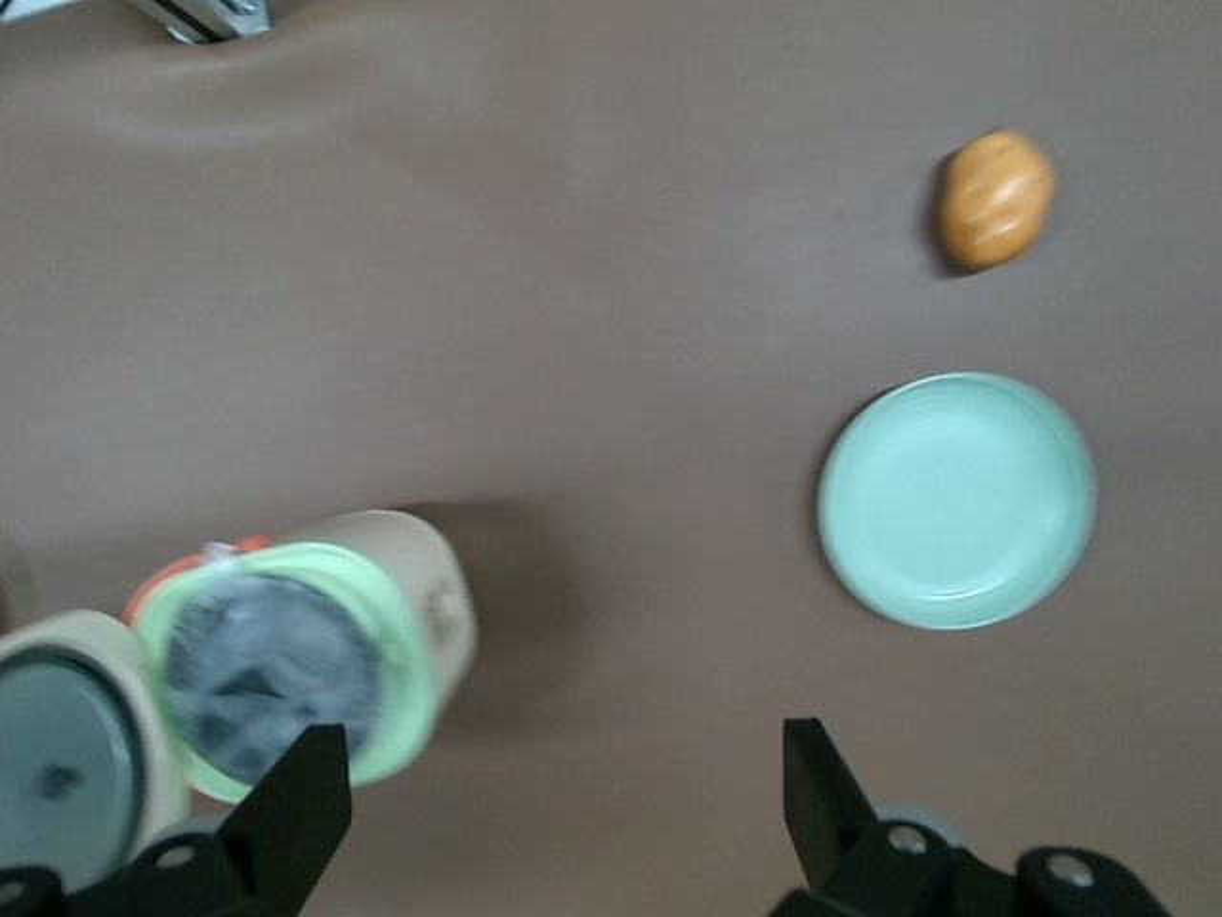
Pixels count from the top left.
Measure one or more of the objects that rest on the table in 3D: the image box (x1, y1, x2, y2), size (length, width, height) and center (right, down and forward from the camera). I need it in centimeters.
turquoise plate: [817, 373, 1096, 629]; [19.9, 19.4, 2.3]; [26.3, 3.4, 56.6] cm

